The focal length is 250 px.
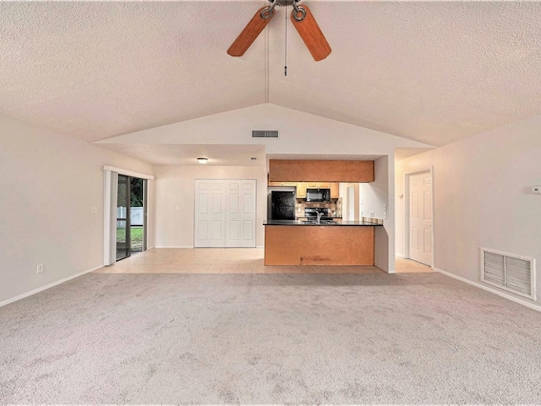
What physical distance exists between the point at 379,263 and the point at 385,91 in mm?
3135

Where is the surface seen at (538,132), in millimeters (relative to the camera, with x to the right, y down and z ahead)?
(3052, -795, 2871)

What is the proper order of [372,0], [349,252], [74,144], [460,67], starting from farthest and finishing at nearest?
[349,252] > [74,144] > [460,67] > [372,0]

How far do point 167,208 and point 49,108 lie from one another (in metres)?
4.23

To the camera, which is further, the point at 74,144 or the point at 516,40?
the point at 74,144

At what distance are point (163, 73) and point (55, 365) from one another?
9.40 feet

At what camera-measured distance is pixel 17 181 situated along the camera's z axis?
3.16 meters

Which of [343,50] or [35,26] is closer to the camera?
[35,26]

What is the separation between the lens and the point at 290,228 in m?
5.05

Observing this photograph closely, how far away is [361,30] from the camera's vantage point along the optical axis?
2.22 metres

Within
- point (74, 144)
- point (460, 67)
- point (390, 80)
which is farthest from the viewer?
point (74, 144)

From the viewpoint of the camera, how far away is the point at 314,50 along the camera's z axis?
75.7 inches

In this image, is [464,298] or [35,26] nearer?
[35,26]

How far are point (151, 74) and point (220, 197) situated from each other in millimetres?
4451

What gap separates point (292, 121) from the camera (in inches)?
177

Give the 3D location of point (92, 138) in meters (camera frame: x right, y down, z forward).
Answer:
(-3.03, -1.10, 4.31)

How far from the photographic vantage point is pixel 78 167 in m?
4.20

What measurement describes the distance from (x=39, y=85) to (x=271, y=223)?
3.84 metres

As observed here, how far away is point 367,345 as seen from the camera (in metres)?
2.12

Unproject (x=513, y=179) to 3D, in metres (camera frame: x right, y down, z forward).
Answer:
(3.04, -0.29, 3.15)

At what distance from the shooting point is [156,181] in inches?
278

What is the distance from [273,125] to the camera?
447cm

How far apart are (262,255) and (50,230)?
12.8 ft
